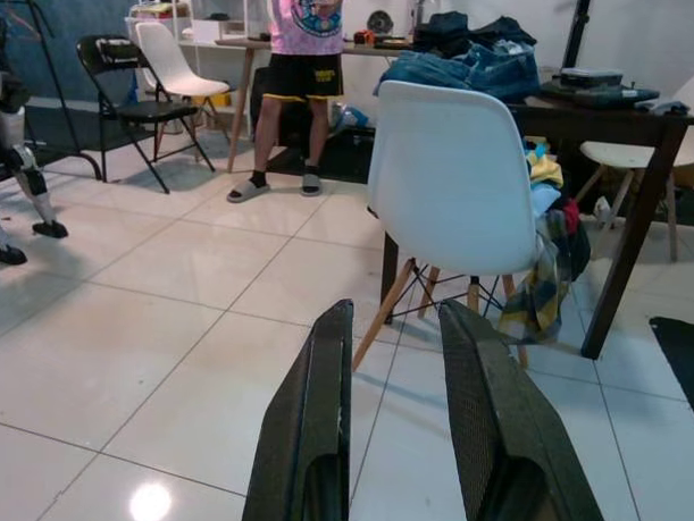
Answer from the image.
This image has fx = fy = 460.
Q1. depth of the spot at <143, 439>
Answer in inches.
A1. approximately 38.1 inches

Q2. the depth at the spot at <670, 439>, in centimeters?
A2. approximately 100.3 centimeters

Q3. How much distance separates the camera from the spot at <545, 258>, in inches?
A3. approximately 31.9 inches

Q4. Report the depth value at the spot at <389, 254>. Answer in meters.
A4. approximately 1.217 meters

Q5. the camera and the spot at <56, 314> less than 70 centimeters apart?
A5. no

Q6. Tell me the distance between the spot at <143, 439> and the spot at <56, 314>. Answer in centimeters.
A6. approximately 54.7 centimeters

